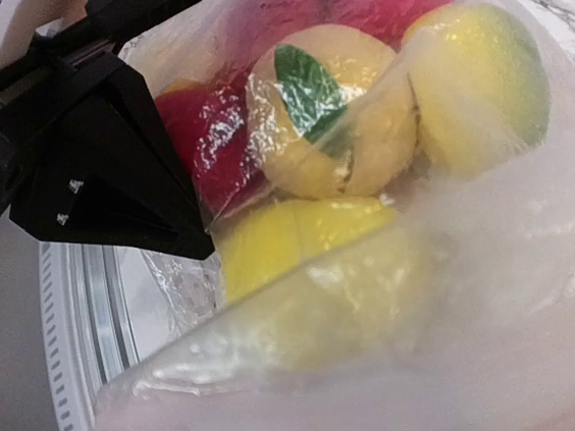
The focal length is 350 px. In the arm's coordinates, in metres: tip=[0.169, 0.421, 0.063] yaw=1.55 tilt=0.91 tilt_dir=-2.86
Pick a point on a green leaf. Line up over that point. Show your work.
Green leaf: pixel (311, 96)
Spot straight below the gripper: (370, 390)
Offset right in the image ≈ 0.004 m
Offset up in the image ≈ 0.093 m
Image right, in the arm's axes = (cos(yaw), sin(yaw)) = (cos(1.55), sin(1.55)) = (0.021, 1.000)
Image up, in the arm's axes = (-sin(yaw), cos(yaw)) = (-1.000, 0.021)
Move = offset right · image right + offset up · image up = 0.004 · (0.021, 1.000) + 0.093 · (-1.000, 0.021) = (-0.093, 0.006) m
New position = tip + move = (0.169, 0.421) + (-0.093, 0.006) = (0.076, 0.427) m
Length of the move = √((-0.093)² + 0.006²) = 0.093 m
Lined up to begin with (within 0.02 m)? 0.093 ≥ 0.02, so no
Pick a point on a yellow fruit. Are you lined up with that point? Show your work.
Yellow fruit: pixel (483, 40)
Spot straight below the gripper: (370, 390)
Offset right in the image ≈ 0.066 m
Offset up in the image ≈ 0.108 m
Image right, in the arm's axes = (cos(yaw), sin(yaw)) = (cos(1.55), sin(1.55)) = (0.021, 1.000)
Image up, in the arm's axes = (-sin(yaw), cos(yaw)) = (-1.000, 0.021)
Move = offset right · image right + offset up · image up = 0.066 · (0.021, 1.000) + 0.108 · (-1.000, 0.021) = (-0.107, 0.068) m
New position = tip + move = (0.169, 0.421) + (-0.107, 0.068) = (0.062, 0.489) m
Length of the move = √((-0.107)² + 0.068²) = 0.127 m
Lined up (within 0.02 m)? 0.127 ≥ 0.02, so no
